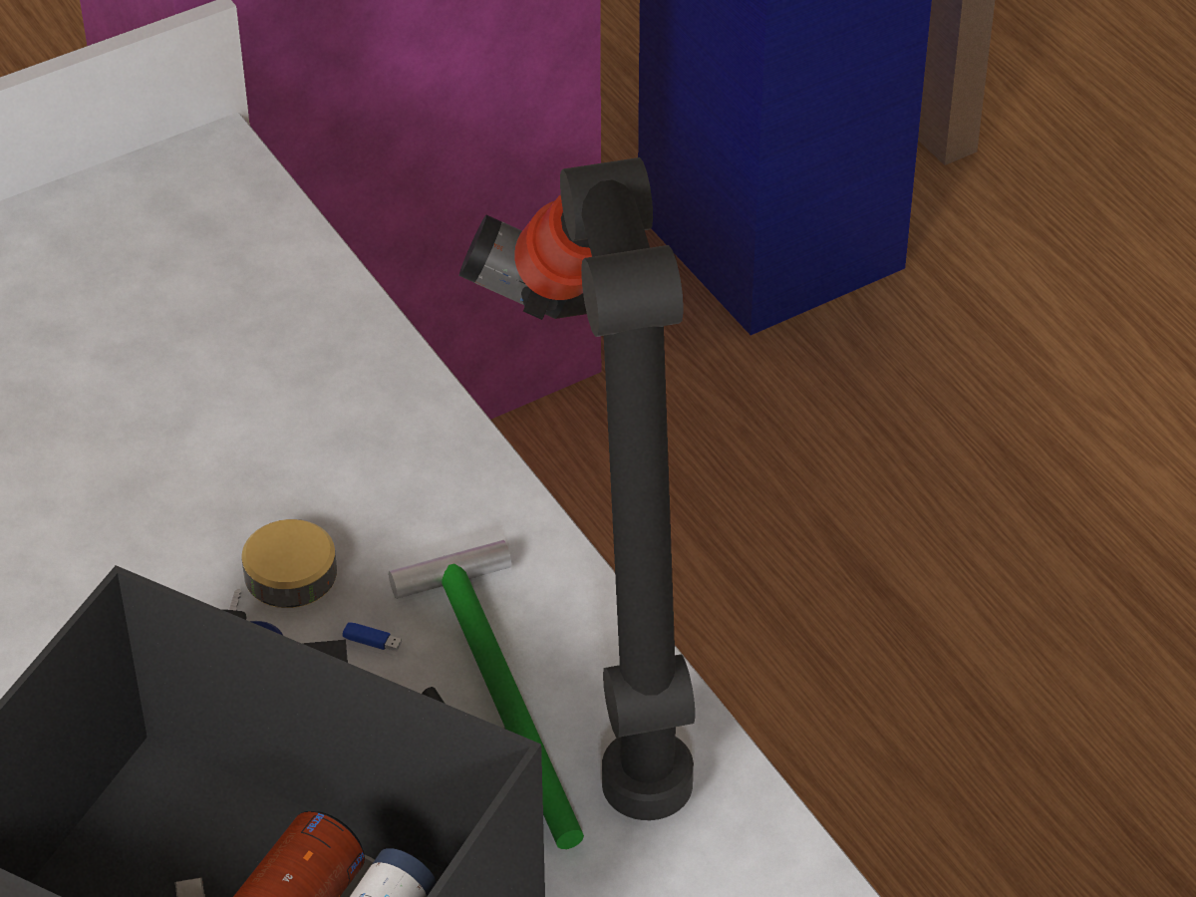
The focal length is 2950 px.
Who's closer to the camera, the spot at pixel (97, 87) or the USB stick at (371, 637)? USB stick at (371, 637)
Does the spot at pixel (677, 749) appear deeper in the image than the spot at pixel (952, 450)? Yes or no? No.
Let me know the depth of the can at (289, 563). Answer in m. Digits only. 2.68
The spot at pixel (97, 87) from the spot at pixel (493, 700), distance (m)? Digits only. 0.86
